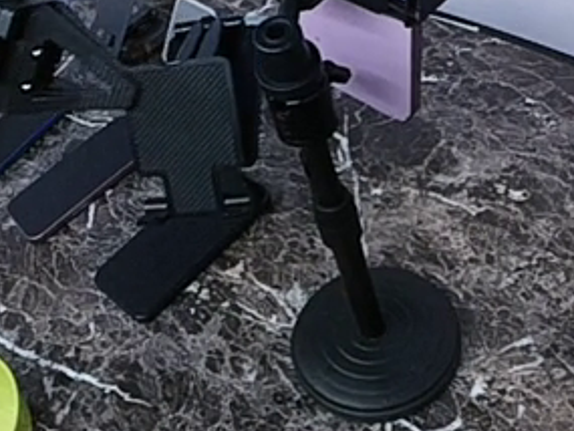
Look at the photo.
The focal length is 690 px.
Query: Compare the depth of pixel (536, 293) and pixel (139, 252). Which is farther?
Result: pixel (139, 252)
Query: distance from pixel (536, 293) to pixel (220, 55) (meters)? Roughly is fine.
Result: about 0.26 m
Query: pixel (220, 55) further than 0.6 m from cam
Answer yes or no.
Result: no
Query: Please report the distance between the lens and pixel (518, 299). Use meters. Roughly is fine.
Result: about 0.45 m
Query: From the camera, how far is pixel (43, 385) (meters)? Roughly is fine.
Result: about 0.48 m
